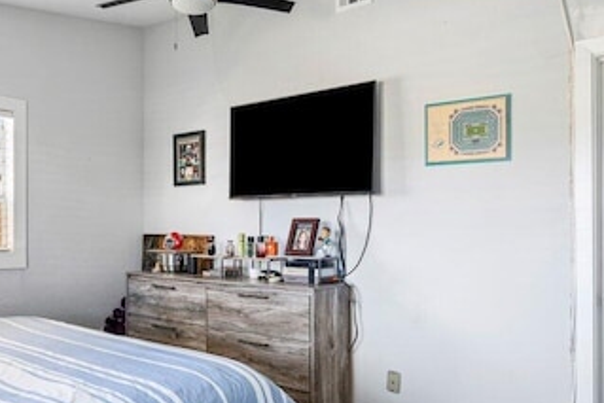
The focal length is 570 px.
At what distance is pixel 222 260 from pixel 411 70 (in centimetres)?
173

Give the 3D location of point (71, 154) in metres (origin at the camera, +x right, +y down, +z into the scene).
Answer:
(-1.72, -0.35, 4.13)

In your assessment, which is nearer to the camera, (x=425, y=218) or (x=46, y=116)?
(x=425, y=218)

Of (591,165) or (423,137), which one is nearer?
(591,165)

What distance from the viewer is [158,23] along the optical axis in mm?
4513

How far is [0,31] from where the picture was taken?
12.5 ft

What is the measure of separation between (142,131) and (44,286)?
1452mm

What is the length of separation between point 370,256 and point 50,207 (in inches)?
91.2

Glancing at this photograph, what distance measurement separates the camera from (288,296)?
3.14 m

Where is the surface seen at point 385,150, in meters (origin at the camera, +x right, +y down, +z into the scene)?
(0.46, -0.28, 3.32)

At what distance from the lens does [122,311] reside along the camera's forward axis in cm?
421

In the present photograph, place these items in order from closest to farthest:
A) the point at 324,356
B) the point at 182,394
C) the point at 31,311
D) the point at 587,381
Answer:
the point at 182,394
the point at 587,381
the point at 324,356
the point at 31,311

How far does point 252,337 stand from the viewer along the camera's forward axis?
3.27 metres

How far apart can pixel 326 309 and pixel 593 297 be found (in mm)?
1285

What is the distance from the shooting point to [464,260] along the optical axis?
302 centimetres

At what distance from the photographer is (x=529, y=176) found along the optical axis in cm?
285

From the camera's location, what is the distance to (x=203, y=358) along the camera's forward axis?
7.19 ft

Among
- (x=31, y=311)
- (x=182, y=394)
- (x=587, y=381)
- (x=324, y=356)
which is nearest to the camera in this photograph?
(x=182, y=394)

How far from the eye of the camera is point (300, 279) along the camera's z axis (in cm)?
325

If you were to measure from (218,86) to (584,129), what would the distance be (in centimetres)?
238

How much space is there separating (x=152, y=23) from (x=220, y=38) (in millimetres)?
775

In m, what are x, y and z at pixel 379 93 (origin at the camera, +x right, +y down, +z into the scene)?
(0.43, -0.61, 3.35)

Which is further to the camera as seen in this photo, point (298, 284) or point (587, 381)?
point (298, 284)
